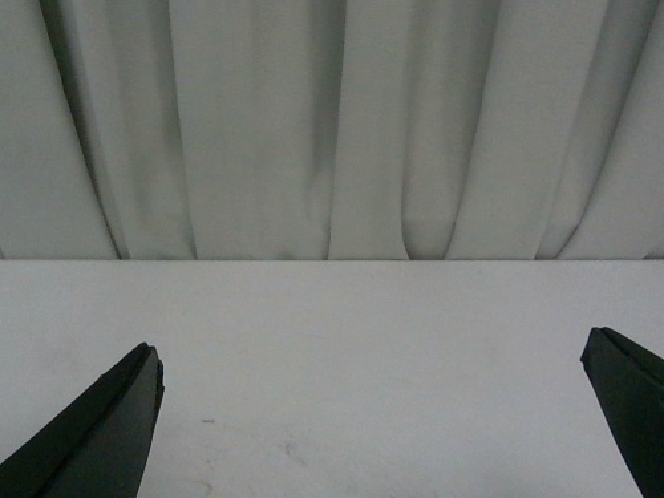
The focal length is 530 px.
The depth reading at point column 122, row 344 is 48 centimeters.
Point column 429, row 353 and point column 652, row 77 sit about 30 centimeters from each other.
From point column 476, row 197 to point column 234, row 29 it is 28 centimeters.
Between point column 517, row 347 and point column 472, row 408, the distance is 9 centimeters.
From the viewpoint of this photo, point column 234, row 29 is 42 centimeters away.
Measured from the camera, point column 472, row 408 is 43 centimeters away.
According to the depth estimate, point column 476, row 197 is 53 centimeters from the camera.
